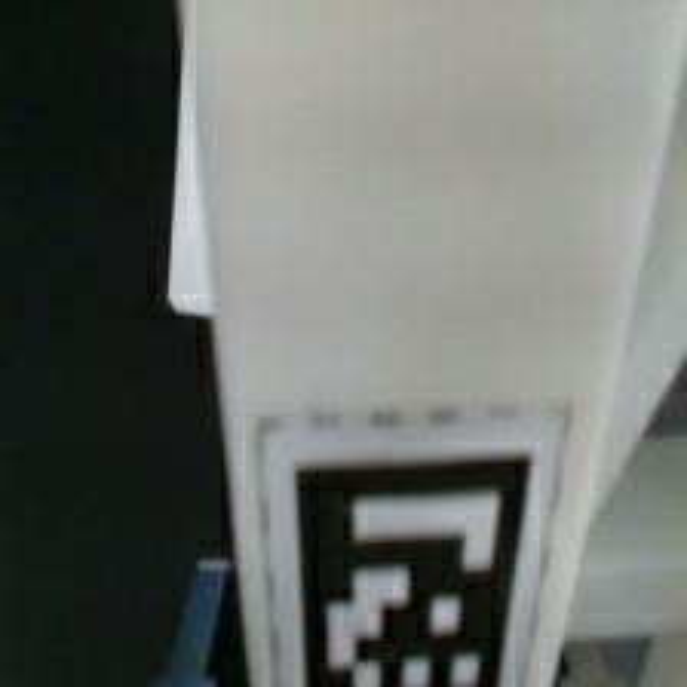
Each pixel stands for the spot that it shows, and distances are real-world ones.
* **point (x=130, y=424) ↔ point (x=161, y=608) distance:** 4.2 centimeters
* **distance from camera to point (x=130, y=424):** 18.9 centimeters
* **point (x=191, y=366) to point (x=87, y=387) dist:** 3.9 centimeters
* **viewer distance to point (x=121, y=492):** 18.3 centimeters
